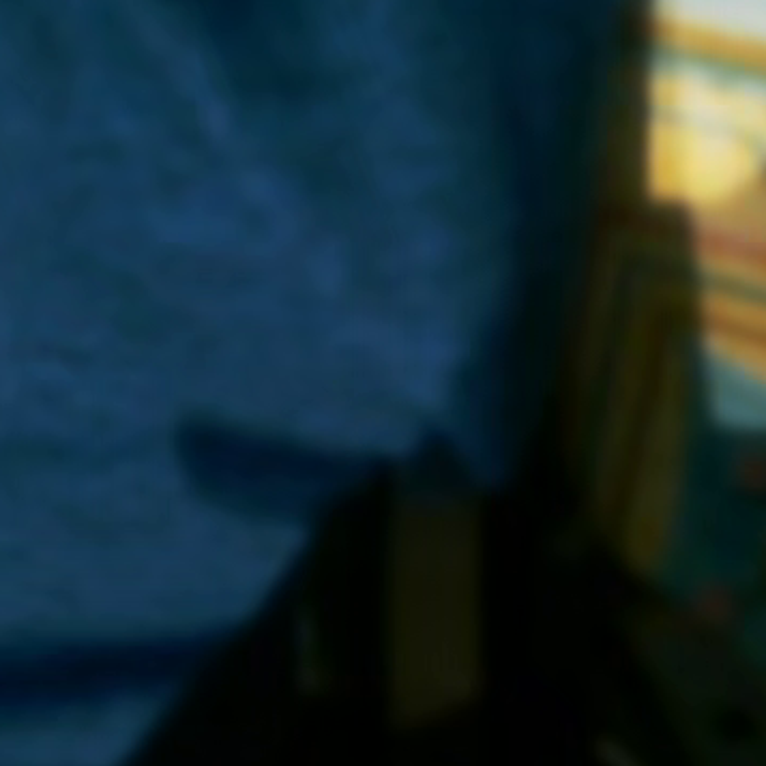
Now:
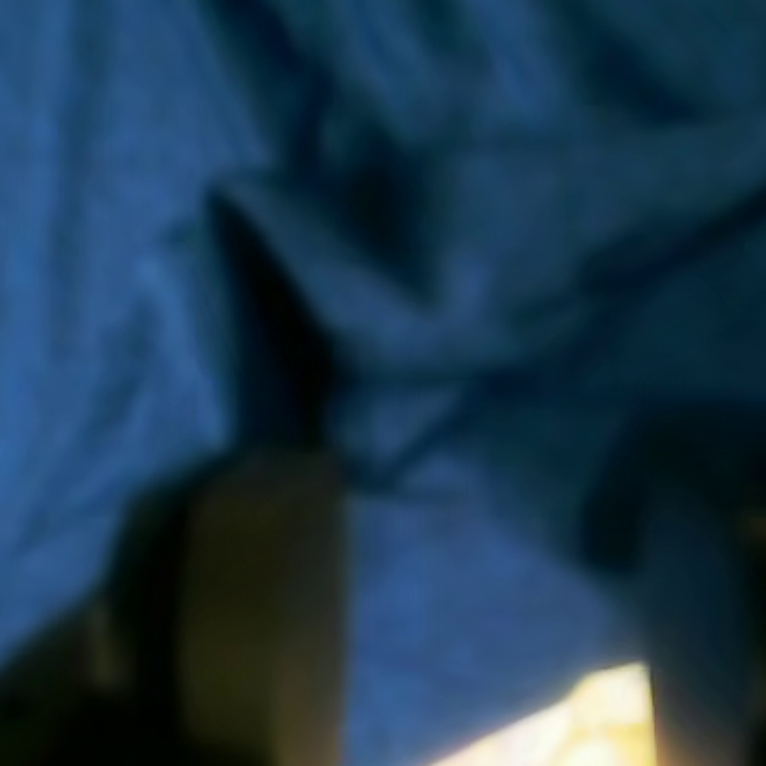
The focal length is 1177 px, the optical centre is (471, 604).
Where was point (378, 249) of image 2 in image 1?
moved
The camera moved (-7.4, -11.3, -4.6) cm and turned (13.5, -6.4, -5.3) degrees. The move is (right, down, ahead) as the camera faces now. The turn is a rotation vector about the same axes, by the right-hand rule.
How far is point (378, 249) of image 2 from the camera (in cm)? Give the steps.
Match in image 1: it moved, so can't triangulate
Depth by eye ≈ 16.4 cm
